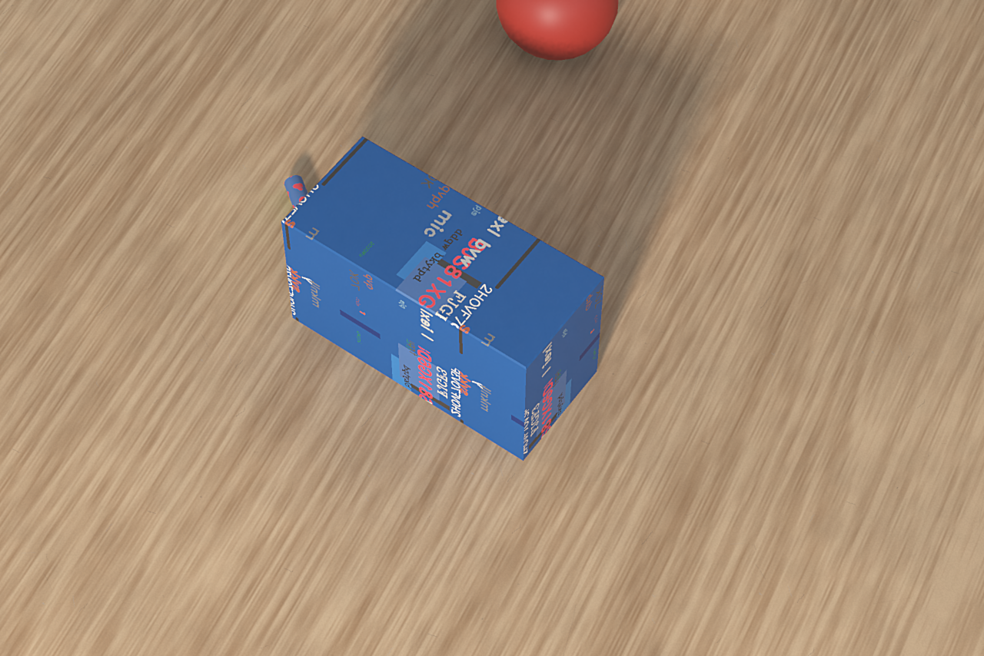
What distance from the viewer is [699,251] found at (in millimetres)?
1284

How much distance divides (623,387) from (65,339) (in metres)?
0.296

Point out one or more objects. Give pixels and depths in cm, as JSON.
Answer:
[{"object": "box", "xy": [443, 296], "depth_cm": 116.0}]

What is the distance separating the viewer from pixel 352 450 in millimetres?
1214

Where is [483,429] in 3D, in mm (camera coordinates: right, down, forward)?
(-5, 52, 1213)

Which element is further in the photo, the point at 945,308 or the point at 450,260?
the point at 945,308

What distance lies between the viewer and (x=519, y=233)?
46.49 inches

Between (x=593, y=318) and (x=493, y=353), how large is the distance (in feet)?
0.218

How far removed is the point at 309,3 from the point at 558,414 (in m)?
0.316

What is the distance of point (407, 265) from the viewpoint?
1.170 m

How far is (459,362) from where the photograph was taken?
1175mm

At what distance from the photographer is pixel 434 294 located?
116.0cm

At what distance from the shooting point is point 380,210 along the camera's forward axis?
46.79 inches

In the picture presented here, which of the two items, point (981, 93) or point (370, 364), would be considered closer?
point (370, 364)

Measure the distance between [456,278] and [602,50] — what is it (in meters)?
0.252

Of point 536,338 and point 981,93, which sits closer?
point 536,338

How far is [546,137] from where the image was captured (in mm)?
1326

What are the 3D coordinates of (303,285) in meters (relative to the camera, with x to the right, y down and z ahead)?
(-0.097, -0.022, 1.222)
